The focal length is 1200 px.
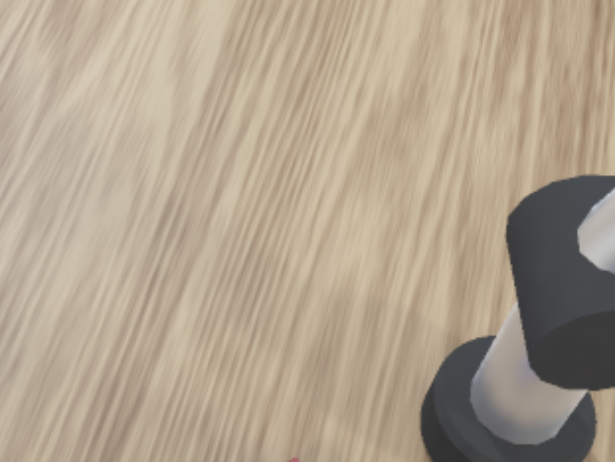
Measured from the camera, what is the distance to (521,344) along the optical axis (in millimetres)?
520

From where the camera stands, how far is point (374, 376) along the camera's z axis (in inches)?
24.29

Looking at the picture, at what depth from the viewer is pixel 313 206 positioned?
68.0 cm

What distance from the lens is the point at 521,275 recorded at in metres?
0.50

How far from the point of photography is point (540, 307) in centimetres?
47.9

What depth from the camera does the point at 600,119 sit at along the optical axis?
76.3 centimetres

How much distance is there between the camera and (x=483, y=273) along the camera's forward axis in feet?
2.20
